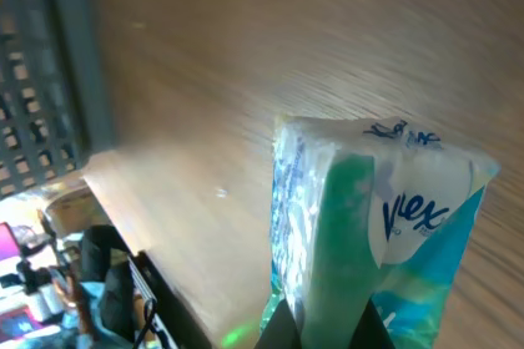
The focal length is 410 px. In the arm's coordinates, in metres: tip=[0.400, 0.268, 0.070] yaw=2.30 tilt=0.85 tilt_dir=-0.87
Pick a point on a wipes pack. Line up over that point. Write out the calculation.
Wipes pack: pixel (378, 188)
Where the gripper would land: (476, 220)
Gap right in the image ≈ 0.019 m, after correcting for the viewing angle (in raw pixels, the point is left of the landing spot)
Gap up in the image ≈ 0.042 m
Image right, in the arm's axes = (cos(yaw), sin(yaw)) = (cos(2.30), sin(2.30)) = (-0.666, 0.746)
Image up, in the arm's axes = (-sin(yaw), cos(yaw)) = (-0.746, -0.666)
Move = gap right × image right + gap up × image up = 0.019 × (-0.666, 0.746) + 0.042 × (-0.746, -0.666) = (-0.044, -0.014) m
Goal = tip + move = (0.400, 0.268) + (-0.044, -0.014) = (0.356, 0.254) m
Distance to move = √((-0.044)² + (-0.014)²) = 0.046 m
Lined up before moving (within 0.02 m)? 0.046 ≥ 0.02, so no
